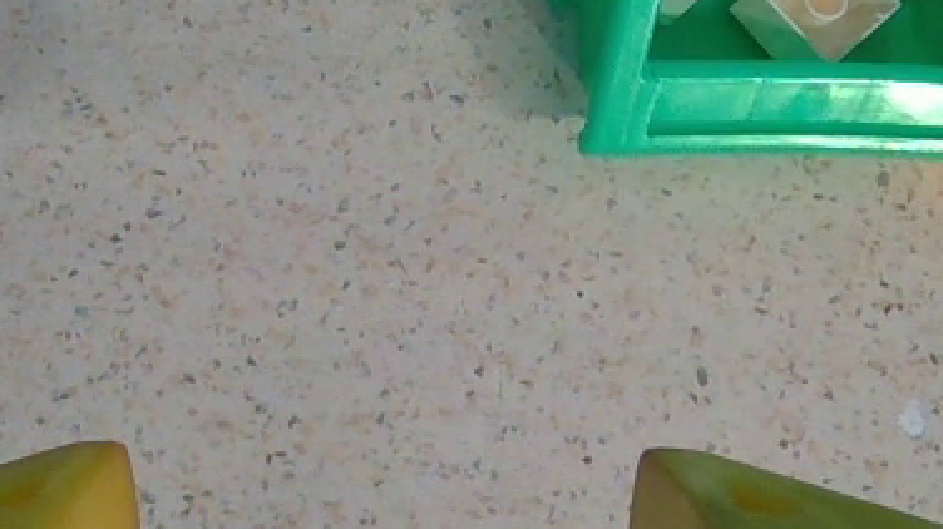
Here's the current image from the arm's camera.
Tell me if the gripper is on the right or left side of the white lego at x=823, y=3 as shown in the photo. Left.
Would a 10 inches advance along the gripper axis leave the fingertips short of the level of the white lego at x=823, y=3? No.
